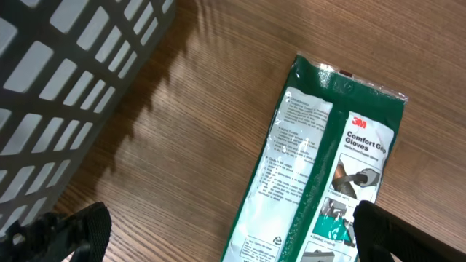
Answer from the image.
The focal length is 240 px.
In this image, the green glove pack located at (330, 138) sits on the gripper's right.
The camera sees the green glove pack located at (330, 138) at a depth of 9.6 in.
